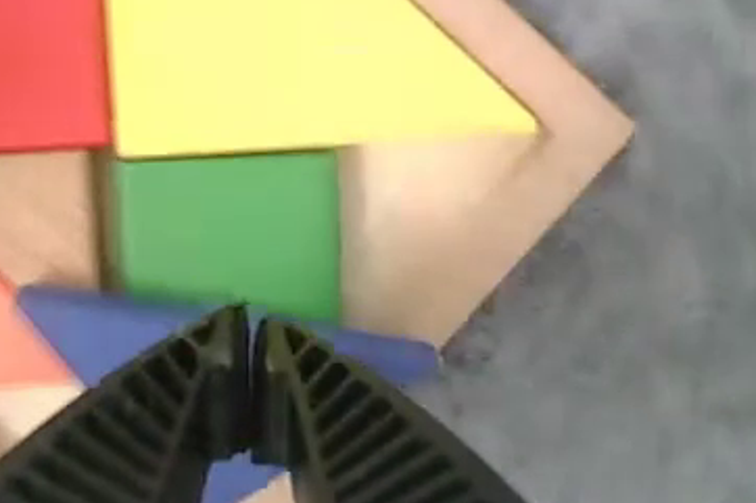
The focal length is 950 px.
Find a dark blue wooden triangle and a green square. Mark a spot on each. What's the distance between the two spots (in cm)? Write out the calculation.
Dark blue wooden triangle: pixel (82, 316), depth ≈ 15.1 cm
Green square: pixel (222, 234), depth ≈ 15.8 cm
Gap across the image ≈ 2.5 cm
Depth gap = 15.8 - 15.1 = 0.7 cm
Distance = √(gap across the image² + depth gap²) = √(2.5² + 0.7²) = 2.6 cm
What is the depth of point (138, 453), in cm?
9.7
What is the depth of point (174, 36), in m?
0.151
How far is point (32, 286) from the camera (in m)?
0.156
